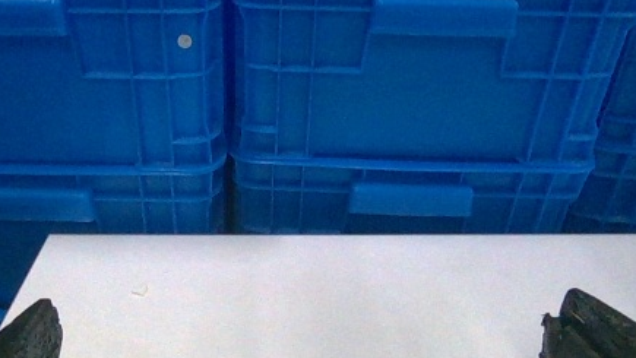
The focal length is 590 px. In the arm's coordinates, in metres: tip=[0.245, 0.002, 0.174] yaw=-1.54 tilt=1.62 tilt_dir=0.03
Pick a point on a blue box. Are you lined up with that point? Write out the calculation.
Blue box: pixel (18, 37)
Spot straight below the gripper: below the image
Gap right in the image ≈ -0.175 m
Gap up in the image ≈ 0.350 m
Image right, in the arm's axes = (cos(yaw), sin(yaw)) = (cos(-1.54), sin(-1.54)) = (0.031, -1.000)
Image up, in the arm's axes = (-sin(yaw), cos(yaw)) = (1.000, 0.031)
Move = gap right × image right + gap up × image up = -0.175 × (0.031, -1.000) + 0.350 × (1.000, 0.031) = (0.345, 0.186) m
Goal = tip + move = (0.245, 0.002) + (0.345, 0.186) = (0.590, 0.188) m
Length of the move = √(0.345² + 0.186²) = 0.392 m
Lined up (within 0.02 m)? 0.392 ≥ 0.02, so no
